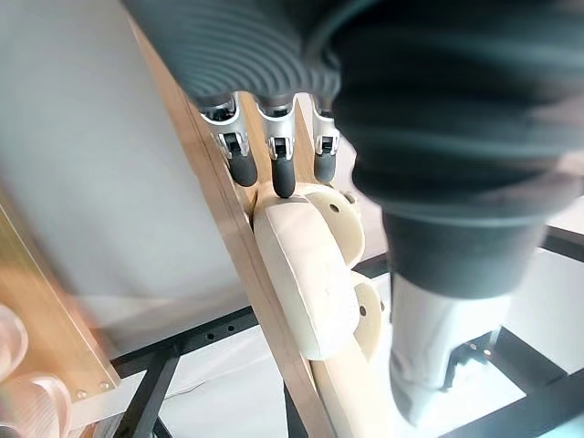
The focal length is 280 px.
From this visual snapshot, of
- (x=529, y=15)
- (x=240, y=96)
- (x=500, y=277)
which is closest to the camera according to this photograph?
(x=529, y=15)

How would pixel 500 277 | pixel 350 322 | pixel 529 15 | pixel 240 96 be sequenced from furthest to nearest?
pixel 240 96, pixel 350 322, pixel 500 277, pixel 529 15

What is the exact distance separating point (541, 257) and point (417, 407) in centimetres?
51.8

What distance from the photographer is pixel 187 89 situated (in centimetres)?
7.8

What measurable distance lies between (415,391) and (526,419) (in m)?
0.137

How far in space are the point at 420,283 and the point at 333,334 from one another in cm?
5.8

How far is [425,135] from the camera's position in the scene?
0.049 m

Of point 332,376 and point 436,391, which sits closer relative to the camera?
point 436,391

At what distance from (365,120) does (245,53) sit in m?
0.032

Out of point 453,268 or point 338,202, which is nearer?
point 453,268

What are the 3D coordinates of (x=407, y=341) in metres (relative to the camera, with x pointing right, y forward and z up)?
(0.031, 0.080, -0.033)

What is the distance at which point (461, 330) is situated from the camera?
2.84 inches

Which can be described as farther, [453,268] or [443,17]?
[453,268]

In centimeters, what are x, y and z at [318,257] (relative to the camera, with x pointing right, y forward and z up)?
(0.9, 12.3, -1.4)

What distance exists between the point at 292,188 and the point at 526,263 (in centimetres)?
9.8

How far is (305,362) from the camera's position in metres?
0.126

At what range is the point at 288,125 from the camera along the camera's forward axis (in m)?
0.112

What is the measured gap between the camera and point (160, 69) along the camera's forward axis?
0.097 m

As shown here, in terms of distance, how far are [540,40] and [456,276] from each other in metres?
0.046

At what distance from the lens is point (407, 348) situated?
8.0 cm

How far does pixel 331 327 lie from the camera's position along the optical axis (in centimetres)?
11.5

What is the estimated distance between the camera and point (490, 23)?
3.5 cm

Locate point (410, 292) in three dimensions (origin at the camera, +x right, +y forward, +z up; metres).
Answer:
(0.030, 0.074, -0.018)
